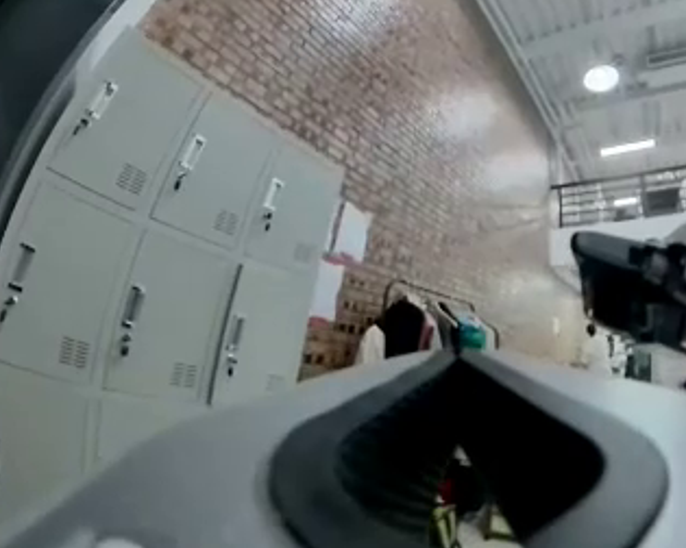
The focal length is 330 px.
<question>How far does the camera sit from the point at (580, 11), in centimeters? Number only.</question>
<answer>272.1</answer>
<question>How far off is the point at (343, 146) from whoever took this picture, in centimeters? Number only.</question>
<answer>174.5</answer>
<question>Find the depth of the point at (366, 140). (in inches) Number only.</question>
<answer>73.1</answer>
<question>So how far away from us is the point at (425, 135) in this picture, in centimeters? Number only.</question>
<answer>223.1</answer>
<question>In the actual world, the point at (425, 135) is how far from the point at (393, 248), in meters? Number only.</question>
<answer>0.942</answer>
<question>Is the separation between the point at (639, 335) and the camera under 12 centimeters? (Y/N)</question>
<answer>N</answer>
